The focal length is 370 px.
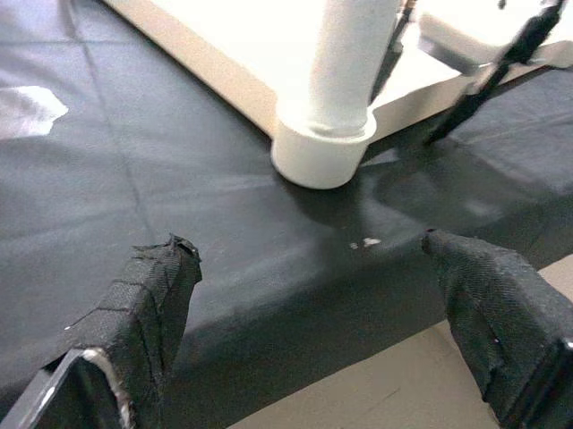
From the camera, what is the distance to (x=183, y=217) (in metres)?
0.181

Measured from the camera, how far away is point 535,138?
0.987ft

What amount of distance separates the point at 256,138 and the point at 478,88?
14.6cm

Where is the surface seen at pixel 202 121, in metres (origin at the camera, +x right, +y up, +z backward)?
(-0.058, 0.063, -0.241)

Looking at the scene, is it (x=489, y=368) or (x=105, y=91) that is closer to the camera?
(x=489, y=368)

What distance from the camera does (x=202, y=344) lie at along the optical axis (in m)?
0.149

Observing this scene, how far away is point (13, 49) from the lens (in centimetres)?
26.0

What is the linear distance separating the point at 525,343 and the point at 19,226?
19.2 centimetres

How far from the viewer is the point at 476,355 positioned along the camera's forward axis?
7.9cm

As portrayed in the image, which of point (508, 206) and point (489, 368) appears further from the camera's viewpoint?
point (508, 206)

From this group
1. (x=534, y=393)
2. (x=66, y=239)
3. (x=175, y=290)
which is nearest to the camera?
(x=534, y=393)

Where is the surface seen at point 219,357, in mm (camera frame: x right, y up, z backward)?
(-30, -61, -155)

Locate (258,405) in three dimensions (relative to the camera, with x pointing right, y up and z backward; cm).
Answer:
(-1.7, -10.4, -19.7)

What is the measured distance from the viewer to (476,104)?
0.777 ft

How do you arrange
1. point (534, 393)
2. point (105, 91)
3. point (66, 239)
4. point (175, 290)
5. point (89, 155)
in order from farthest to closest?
point (105, 91) → point (89, 155) → point (66, 239) → point (175, 290) → point (534, 393)

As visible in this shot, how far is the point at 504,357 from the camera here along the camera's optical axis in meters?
0.070

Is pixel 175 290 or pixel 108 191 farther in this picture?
pixel 108 191

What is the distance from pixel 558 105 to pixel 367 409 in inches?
26.11

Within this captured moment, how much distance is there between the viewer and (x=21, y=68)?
246 mm

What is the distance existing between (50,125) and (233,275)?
0.148 meters

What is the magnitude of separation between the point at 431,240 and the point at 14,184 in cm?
19.3

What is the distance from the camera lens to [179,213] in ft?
0.601

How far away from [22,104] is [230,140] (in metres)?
0.129
